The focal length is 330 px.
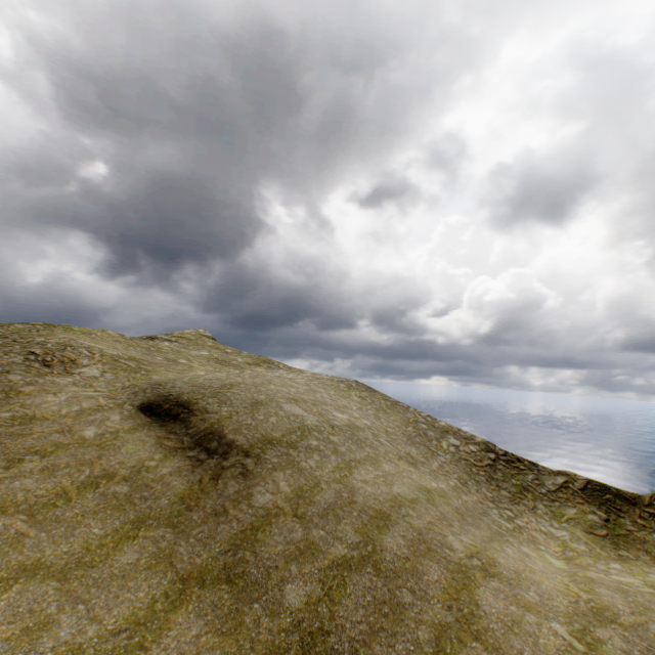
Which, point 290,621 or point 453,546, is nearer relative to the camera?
point 290,621

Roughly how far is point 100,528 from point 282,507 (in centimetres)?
588

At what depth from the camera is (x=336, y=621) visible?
853 centimetres

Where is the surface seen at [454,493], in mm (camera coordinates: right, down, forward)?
(8030, 10482, 20641)

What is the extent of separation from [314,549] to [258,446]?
18.8ft

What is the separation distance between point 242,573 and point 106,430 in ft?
34.4

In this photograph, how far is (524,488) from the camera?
2608cm

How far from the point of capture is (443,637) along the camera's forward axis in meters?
8.40

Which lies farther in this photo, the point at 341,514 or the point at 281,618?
the point at 341,514

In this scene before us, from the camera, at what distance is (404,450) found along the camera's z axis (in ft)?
79.3

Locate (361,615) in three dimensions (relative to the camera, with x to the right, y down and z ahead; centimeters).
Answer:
(92, 769, 874)

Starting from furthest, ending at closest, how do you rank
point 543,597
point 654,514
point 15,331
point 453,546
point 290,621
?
point 15,331
point 654,514
point 453,546
point 543,597
point 290,621

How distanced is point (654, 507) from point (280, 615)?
2961 centimetres

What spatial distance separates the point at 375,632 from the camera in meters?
8.39

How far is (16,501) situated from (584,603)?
18182mm

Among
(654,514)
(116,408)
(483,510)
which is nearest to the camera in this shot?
(116,408)

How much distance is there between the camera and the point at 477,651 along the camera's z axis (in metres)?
8.09

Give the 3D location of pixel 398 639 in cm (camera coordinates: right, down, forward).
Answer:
(181, 791, 831)

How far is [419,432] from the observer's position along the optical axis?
3025 centimetres

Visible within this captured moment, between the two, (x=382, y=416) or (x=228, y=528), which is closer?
(x=228, y=528)

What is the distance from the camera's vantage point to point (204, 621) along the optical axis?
8289mm

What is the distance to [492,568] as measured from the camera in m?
11.3

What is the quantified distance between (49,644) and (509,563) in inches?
541
